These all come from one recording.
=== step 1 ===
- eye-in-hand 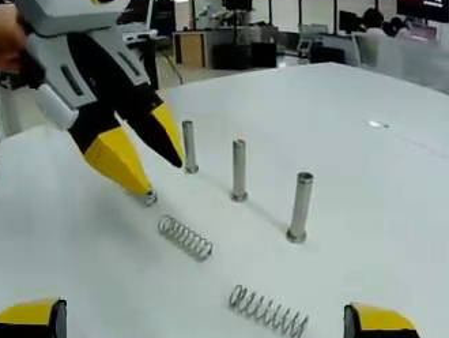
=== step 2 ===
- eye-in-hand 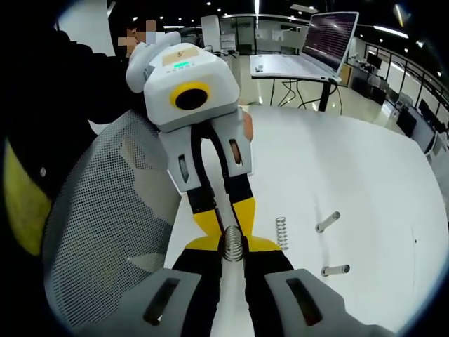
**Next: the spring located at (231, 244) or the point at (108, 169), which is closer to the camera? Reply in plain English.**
The spring located at (231, 244) is closer.

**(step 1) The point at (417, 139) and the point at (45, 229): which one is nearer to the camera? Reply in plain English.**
The point at (45, 229).

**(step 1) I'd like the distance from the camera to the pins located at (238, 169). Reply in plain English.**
Its depth is about 263mm.

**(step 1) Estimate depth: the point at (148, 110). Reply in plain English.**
Its depth is about 204mm.

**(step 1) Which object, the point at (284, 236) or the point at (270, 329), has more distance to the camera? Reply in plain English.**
It would be the point at (284, 236).

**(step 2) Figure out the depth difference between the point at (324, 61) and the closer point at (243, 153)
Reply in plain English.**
161mm more distance.

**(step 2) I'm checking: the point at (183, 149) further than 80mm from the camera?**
Yes.

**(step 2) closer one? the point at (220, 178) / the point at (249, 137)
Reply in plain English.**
Should be the point at (249, 137).

